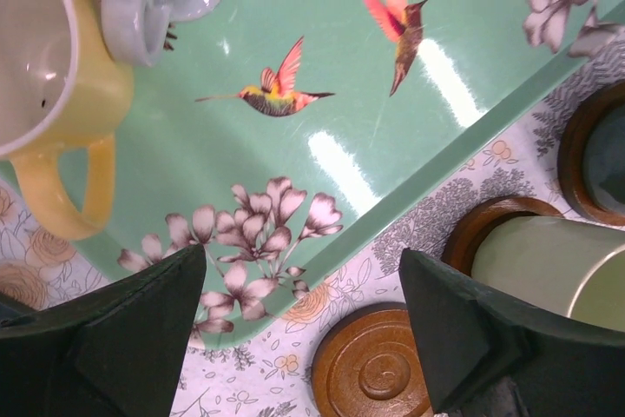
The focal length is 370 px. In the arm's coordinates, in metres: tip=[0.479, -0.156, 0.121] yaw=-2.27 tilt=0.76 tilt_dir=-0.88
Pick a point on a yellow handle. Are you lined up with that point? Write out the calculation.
Yellow handle: at (72, 225)
Spot straight below the gripper: (278, 221)
Offset right in the picture ≈ -0.088 m
Offset up in the picture ≈ 0.015 m
Picture right, in the arm's axes = (cos(yaw), sin(yaw)) = (cos(-2.27), sin(-2.27)) = (-0.644, -0.765)
Picture up, in the arm's axes = (-sin(yaw), cos(yaw)) = (0.765, -0.644)
Move = offset right · picture right + offset up · picture up = -0.088 · (-0.644, -0.765) + 0.015 · (0.765, -0.644) = (0.068, 0.058) m
New position = tip + move = (0.479, -0.156) + (0.068, 0.058) = (0.547, -0.098) m
Length of the move = √(0.068² + 0.058²) = 0.089 m
Lined up (within 0.02 m)? 0.089 ≥ 0.02, so no
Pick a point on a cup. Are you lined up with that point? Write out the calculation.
Cup: at (591, 271)
Spot straight below the gripper: (278, 221)
Offset right in the picture ≈ 0.147 m
Offset up in the picture ≈ -0.013 m
Picture right, in the arm's axes = (cos(yaw), sin(yaw)) = (cos(-2.27), sin(-2.27)) = (-0.644, -0.765)
Picture up, in the arm's axes = (-sin(yaw), cos(yaw)) = (0.765, -0.644)
Move = offset right · picture right + offset up · picture up = 0.147 · (-0.644, -0.765) + (-0.013) · (0.765, -0.644) = (-0.105, -0.104) m
New position = tip + move = (0.479, -0.156) + (-0.105, -0.104) = (0.374, -0.260) m
Length of the move = √((-0.105)² + (-0.104)²) = 0.148 m
Lined up (within 0.02 m)? 0.148 ≥ 0.02, so no
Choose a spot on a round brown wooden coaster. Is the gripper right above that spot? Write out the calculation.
Round brown wooden coaster: at (366, 367)
Spot straight below the gripper: (278, 221)
Offset right in the picture ≈ 0.064 m
Offset up in the picture ≈ -0.109 m
Picture right, in the arm's axes = (cos(yaw), sin(yaw)) = (cos(-2.27), sin(-2.27)) = (-0.644, -0.765)
Picture up, in the arm's axes = (-sin(yaw), cos(yaw)) = (0.765, -0.644)
Move = offset right · picture right + offset up · picture up = 0.064 · (-0.644, -0.765) + (-0.109) · (0.765, -0.644) = (-0.125, 0.021) m
New position = tip + move = (0.479, -0.156) + (-0.125, 0.021) = (0.354, -0.135) m
Length of the move = √((-0.125)² + 0.021²) = 0.127 m
Lined up (within 0.02 m)? 0.127 ≥ 0.02, so no
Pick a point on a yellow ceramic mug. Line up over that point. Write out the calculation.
Yellow ceramic mug: at (36, 87)
Spot straight below the gripper: (278, 221)
Offset right in the picture ≈ -0.139 m
Offset up in the picture ≈ 0.082 m
Picture right, in the arm's axes = (cos(yaw), sin(yaw)) = (cos(-2.27), sin(-2.27)) = (-0.644, -0.765)
Picture up, in the arm's axes = (-sin(yaw), cos(yaw)) = (0.765, -0.644)
Move = offset right · picture right + offset up · picture up = -0.139 · (-0.644, -0.765) + 0.082 · (0.765, -0.644) = (0.152, 0.054) m
New position = tip + move = (0.479, -0.156) + (0.152, 0.054) = (0.631, -0.102) m
Length of the move = √(0.152² + 0.054²) = 0.161 m
Lined up already (within 0.02 m)? 0.161 ≥ 0.02, so no
